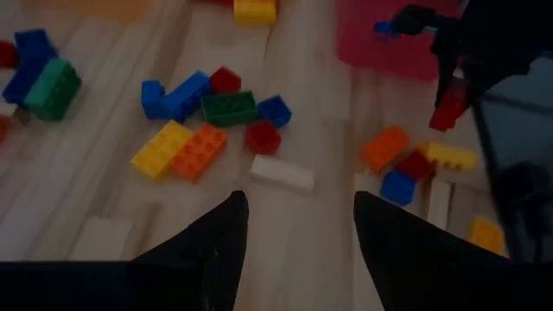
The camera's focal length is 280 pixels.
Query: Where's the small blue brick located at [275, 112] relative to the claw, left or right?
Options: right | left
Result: left
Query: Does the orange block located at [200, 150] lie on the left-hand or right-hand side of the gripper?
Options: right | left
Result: left
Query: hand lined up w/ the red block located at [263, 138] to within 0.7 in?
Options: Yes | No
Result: No
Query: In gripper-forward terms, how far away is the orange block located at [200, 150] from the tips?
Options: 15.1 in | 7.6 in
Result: 7.6 in
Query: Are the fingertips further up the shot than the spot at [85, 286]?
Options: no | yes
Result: yes
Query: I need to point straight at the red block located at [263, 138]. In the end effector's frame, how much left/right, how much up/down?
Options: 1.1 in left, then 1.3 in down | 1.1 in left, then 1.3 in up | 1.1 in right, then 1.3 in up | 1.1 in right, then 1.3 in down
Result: 1.1 in left, then 1.3 in down
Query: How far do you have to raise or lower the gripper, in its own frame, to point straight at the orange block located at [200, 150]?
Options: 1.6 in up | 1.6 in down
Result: 1.6 in down
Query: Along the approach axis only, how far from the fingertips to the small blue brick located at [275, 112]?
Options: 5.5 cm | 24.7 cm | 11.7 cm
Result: 24.7 cm
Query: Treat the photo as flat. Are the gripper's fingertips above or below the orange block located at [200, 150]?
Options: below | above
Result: below
